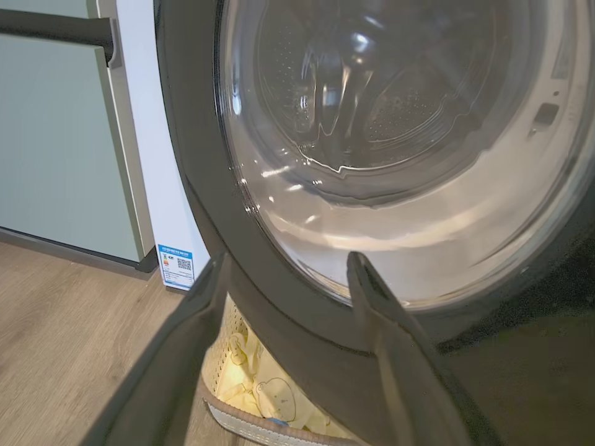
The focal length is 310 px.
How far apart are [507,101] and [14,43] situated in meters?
0.594

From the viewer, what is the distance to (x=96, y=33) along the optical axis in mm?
343

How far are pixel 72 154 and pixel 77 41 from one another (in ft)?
0.560

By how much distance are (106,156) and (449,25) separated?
47.1 cm

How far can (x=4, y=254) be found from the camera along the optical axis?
0.666 metres

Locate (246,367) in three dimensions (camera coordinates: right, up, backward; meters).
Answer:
(-0.085, -0.238, -0.499)

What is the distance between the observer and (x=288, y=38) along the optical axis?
1.075 feet

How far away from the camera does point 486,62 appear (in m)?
0.304

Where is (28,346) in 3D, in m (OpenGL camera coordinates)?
(-0.487, -0.225, -0.519)

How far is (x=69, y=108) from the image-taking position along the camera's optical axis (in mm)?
397

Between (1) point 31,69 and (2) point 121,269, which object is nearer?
(1) point 31,69

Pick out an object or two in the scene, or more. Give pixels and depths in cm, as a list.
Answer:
- clothes (269,397): 43.8 cm

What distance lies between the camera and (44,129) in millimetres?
424

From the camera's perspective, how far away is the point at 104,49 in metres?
0.352

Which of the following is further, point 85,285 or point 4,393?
point 85,285

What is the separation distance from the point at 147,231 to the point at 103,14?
13.42 inches

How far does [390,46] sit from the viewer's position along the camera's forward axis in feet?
1.047

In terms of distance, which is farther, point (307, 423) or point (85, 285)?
point (85, 285)
